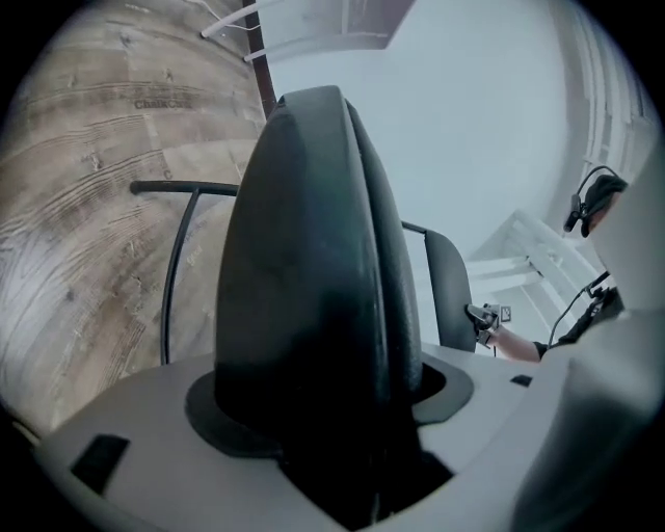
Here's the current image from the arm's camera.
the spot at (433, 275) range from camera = 0.41 m
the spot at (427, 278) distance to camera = 0.97 m
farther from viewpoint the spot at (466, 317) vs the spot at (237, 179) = The spot at (237, 179)
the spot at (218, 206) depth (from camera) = 0.43 m
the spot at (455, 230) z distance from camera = 1.14 m
